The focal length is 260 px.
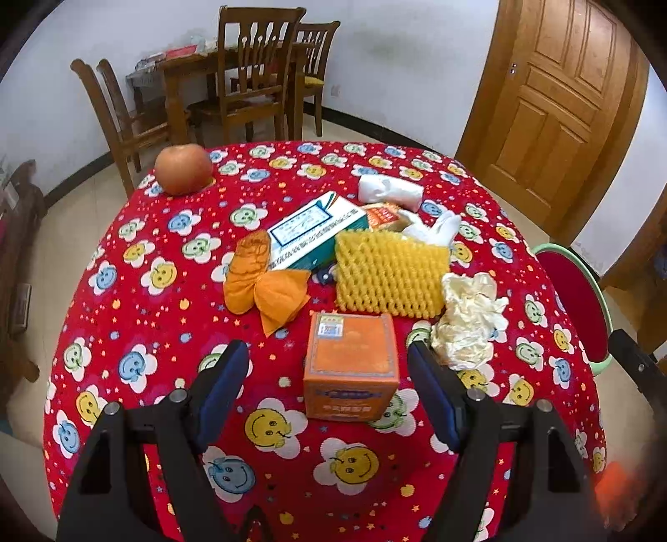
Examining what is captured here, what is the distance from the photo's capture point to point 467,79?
1.031 meters

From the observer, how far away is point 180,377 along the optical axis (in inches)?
5.65

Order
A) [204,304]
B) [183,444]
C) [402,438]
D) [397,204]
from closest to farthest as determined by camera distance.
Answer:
1. [183,444]
2. [402,438]
3. [204,304]
4. [397,204]

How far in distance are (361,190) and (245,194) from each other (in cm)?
13.2

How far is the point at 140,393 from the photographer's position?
12.8 cm

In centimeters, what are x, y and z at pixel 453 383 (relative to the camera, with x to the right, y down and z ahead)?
(4.5, 3.9, 7.9)

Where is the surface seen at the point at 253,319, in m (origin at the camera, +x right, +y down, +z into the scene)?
(-0.056, 0.032, 0.179)

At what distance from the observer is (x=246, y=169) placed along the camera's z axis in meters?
0.312

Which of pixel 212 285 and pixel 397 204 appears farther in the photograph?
pixel 397 204

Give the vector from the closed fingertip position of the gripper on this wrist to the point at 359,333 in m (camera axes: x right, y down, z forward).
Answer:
(0.015, -0.006, -0.005)

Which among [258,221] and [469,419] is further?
[258,221]

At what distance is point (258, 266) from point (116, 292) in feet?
0.498

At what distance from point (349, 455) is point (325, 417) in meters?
0.030

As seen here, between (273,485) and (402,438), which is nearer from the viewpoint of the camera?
(273,485)

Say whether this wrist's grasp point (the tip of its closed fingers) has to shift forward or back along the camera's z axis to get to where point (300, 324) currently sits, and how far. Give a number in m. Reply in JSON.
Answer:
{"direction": "forward", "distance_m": 0.051}

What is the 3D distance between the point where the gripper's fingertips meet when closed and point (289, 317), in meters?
0.041

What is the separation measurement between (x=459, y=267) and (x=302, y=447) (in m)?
0.207

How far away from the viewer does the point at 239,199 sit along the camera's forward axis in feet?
0.872

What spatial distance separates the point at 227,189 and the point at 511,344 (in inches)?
13.53

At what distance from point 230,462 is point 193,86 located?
8.238ft

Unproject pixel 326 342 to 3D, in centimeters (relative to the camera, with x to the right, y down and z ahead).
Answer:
(-0.2, 3.2, 12.1)

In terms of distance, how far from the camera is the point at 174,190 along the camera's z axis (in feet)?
0.842

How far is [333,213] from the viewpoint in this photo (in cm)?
19.9

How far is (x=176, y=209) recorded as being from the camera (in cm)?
25.2

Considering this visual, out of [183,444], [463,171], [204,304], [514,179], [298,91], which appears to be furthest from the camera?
[514,179]

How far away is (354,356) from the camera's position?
0.378 feet

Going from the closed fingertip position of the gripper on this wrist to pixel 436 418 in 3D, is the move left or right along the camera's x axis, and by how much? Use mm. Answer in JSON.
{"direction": "right", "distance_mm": 37}
